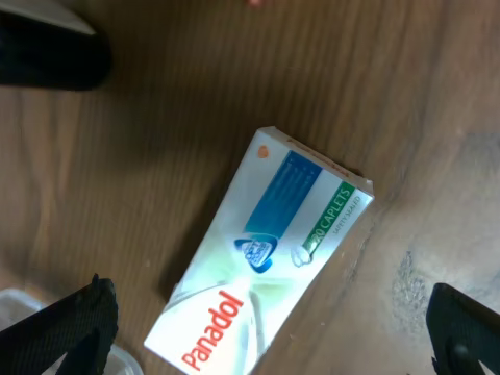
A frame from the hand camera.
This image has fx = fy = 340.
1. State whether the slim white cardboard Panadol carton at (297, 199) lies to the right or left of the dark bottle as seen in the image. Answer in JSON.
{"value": "right"}
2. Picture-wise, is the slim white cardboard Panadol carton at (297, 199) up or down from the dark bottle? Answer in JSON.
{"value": "down"}
